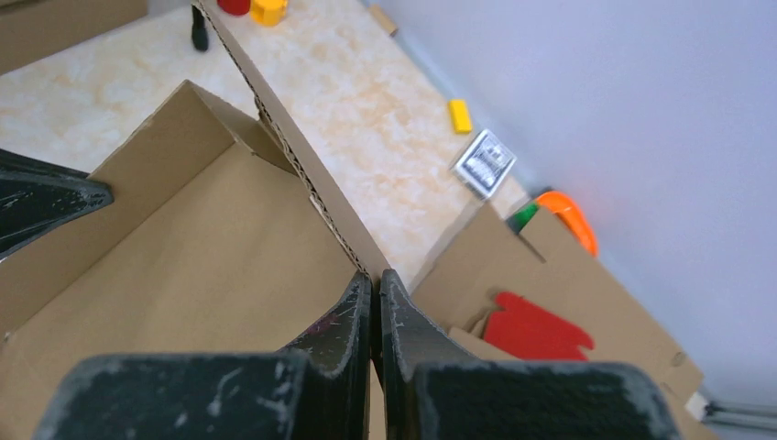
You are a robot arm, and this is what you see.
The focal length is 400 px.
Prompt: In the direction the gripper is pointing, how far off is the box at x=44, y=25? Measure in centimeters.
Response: Close to 29.9 cm.

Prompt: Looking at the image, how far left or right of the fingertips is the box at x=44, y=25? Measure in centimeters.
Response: Close to 31.8 cm left.

